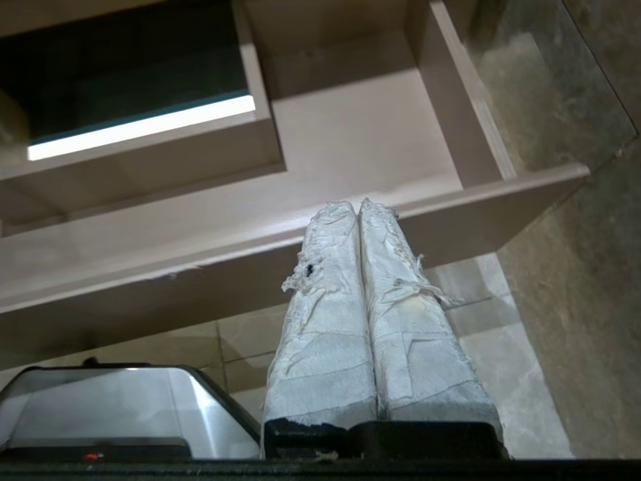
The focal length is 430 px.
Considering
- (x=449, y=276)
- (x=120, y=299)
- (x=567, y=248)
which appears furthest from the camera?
(x=449, y=276)

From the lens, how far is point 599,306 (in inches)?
21.77

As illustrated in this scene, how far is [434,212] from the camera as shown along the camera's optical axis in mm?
390

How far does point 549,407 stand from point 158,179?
2.413 ft

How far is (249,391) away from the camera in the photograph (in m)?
0.764

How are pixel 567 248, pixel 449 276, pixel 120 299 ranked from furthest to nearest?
pixel 449 276 → pixel 567 248 → pixel 120 299

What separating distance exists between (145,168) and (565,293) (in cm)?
61.5

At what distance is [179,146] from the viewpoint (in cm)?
53.5

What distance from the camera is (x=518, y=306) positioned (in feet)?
2.556

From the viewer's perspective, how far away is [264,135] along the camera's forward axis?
1.823 feet

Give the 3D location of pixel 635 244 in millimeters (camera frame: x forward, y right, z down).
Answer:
(463, 345, 4)

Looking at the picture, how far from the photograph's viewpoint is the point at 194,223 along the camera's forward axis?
606 millimetres

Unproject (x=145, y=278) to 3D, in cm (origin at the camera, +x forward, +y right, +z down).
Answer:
(37.8, -15.5, 3.4)

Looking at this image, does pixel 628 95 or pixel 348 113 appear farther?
pixel 348 113

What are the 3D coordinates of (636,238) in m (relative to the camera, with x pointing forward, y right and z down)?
(0.462, 0.345, -0.002)

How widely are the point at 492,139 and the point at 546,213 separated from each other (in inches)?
7.71

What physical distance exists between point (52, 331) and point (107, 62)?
20.05 inches

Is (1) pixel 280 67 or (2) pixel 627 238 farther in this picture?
(1) pixel 280 67

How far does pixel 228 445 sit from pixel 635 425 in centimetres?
51.6

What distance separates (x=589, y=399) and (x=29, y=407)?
78.0cm

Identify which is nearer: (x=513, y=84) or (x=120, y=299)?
(x=120, y=299)

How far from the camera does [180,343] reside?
2.615 ft

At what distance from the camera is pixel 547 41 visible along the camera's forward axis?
0.527 meters
